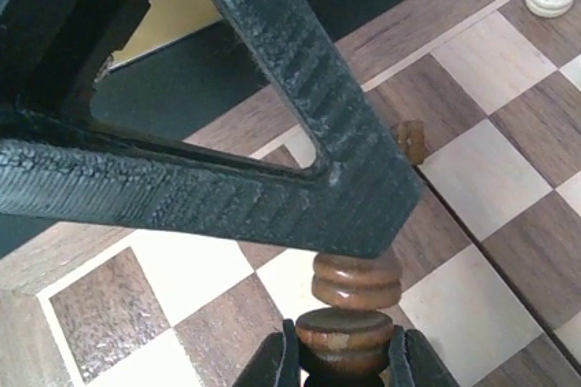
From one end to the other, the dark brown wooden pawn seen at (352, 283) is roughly 1.5 centimeters.
